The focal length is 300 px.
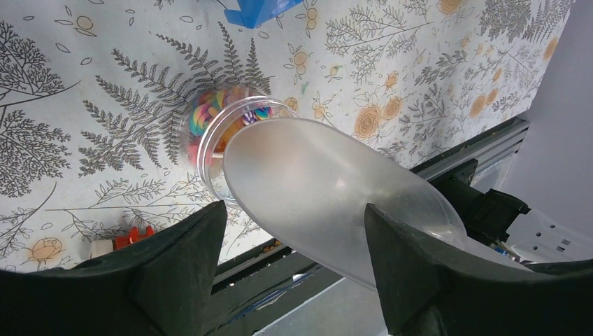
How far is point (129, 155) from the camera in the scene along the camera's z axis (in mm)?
220

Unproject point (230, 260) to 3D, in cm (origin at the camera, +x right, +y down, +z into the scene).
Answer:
(-7.5, 9.8, 33.3)

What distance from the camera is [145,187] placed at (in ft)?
0.784

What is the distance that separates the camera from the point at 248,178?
140 millimetres

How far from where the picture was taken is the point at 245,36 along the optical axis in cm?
22.9

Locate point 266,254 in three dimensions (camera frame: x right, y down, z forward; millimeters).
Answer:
(-39, 102, 369)

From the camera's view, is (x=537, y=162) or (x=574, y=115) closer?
(x=574, y=115)

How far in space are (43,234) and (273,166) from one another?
0.189 metres

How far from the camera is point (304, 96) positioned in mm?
287

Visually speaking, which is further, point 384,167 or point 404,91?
point 404,91

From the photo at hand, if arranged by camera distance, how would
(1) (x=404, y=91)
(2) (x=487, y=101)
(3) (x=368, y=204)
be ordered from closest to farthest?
(3) (x=368, y=204)
(1) (x=404, y=91)
(2) (x=487, y=101)

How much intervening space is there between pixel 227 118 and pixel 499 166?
0.695 m

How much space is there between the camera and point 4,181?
186 millimetres

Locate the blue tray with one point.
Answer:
[257,10]

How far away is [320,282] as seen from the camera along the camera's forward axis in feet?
1.507

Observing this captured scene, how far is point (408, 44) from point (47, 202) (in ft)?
1.189

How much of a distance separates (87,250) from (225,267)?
0.138 metres

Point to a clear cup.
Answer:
(201, 150)

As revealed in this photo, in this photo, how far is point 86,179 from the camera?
0.211 metres
